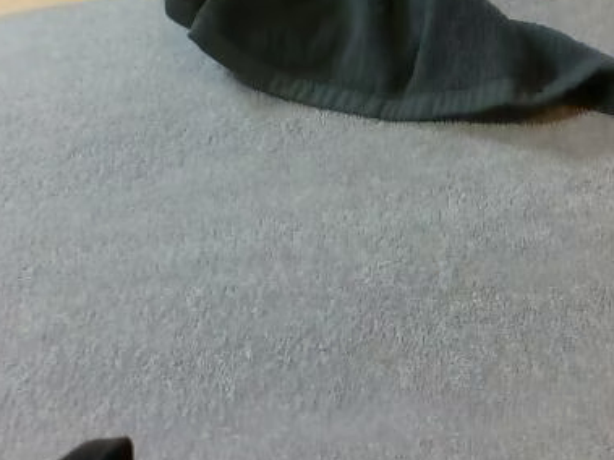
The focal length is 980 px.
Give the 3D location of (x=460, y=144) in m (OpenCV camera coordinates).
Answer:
(0.079, -0.044, 0.508)

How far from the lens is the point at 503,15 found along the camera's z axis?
1.759ft

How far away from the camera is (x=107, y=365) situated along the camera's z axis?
0.459m

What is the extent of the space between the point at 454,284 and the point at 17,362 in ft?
0.688

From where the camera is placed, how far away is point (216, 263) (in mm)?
491

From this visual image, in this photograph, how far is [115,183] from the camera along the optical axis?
1.846 feet

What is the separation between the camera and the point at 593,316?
40.3 centimetres

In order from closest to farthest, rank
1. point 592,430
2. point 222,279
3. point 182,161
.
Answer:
point 592,430 < point 222,279 < point 182,161

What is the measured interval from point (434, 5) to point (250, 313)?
21.0cm

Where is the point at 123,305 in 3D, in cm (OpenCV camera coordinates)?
(-8.9, 3.7, 48.7)

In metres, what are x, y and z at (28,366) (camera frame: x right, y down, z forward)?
(-0.130, 0.064, 0.473)

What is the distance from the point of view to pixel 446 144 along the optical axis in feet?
1.677

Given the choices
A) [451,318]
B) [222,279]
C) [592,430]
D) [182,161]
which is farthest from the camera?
[182,161]

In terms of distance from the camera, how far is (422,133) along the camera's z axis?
52.3 centimetres

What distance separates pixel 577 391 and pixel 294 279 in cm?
14.9

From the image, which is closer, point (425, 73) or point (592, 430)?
point (592, 430)

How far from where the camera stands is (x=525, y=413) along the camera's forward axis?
0.378 m

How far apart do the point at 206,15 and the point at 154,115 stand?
0.227 ft

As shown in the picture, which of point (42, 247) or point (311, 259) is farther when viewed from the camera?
point (42, 247)

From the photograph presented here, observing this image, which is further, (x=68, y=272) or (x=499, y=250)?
(x=68, y=272)

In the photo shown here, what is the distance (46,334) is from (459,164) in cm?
21.9

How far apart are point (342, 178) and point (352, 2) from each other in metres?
0.118

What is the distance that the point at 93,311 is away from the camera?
0.489m
